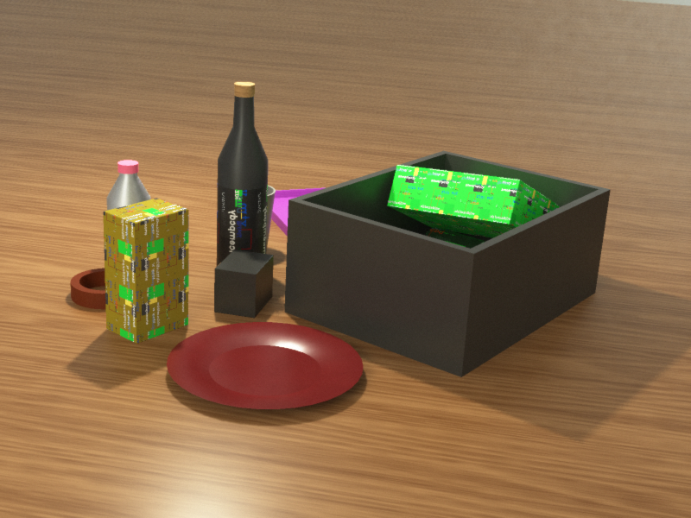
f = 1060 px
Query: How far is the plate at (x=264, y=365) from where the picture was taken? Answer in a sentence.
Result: The estimated depth of the plate at (x=264, y=365) from the camera is 136 centimetres.
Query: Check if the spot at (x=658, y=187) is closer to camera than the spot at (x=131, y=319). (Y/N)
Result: N
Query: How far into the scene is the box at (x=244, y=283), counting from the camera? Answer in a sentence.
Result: The box at (x=244, y=283) has a depth from the camera of 149 centimetres.
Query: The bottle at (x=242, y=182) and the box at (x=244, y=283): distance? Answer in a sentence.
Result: Between the bottle at (x=242, y=182) and the box at (x=244, y=283), the distance is 17 centimetres.
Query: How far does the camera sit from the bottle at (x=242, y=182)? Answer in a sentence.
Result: The depth of the bottle at (x=242, y=182) is 157 centimetres.
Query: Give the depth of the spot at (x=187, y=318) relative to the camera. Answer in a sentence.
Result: Measured from the camera, the spot at (x=187, y=318) is 147 centimetres away.
